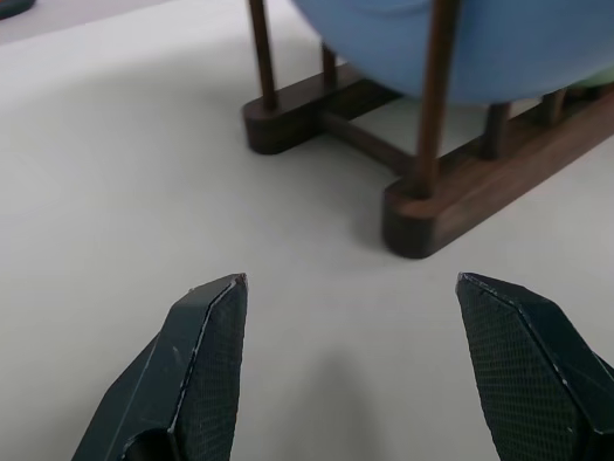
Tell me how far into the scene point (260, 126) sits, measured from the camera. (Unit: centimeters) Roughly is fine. Approximately 22 cm.
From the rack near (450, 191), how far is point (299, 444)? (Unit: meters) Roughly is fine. It's about 0.10 m.
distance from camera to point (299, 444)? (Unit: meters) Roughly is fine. 0.11 m from the camera.
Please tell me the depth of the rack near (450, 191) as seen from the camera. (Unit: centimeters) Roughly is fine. Roughly 16 cm from the viewpoint.
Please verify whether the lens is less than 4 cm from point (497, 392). no
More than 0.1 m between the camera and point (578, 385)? no
